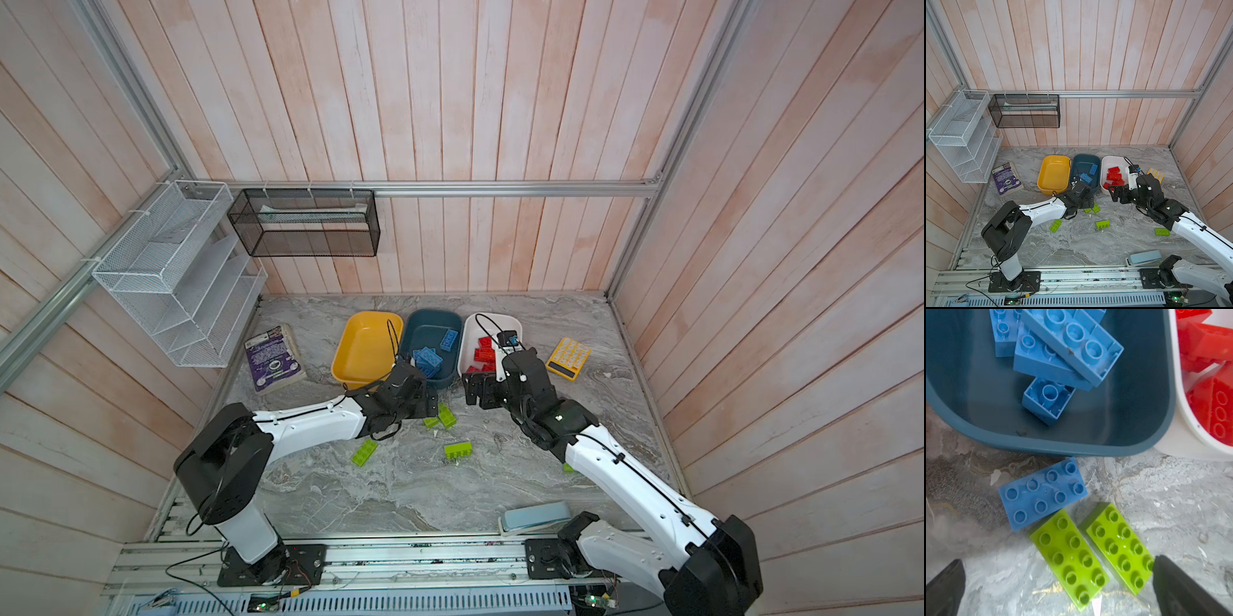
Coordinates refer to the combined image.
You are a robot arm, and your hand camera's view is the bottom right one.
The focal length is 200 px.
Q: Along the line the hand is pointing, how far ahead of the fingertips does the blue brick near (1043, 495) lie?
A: 2 in
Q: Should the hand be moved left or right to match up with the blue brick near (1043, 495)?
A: Left
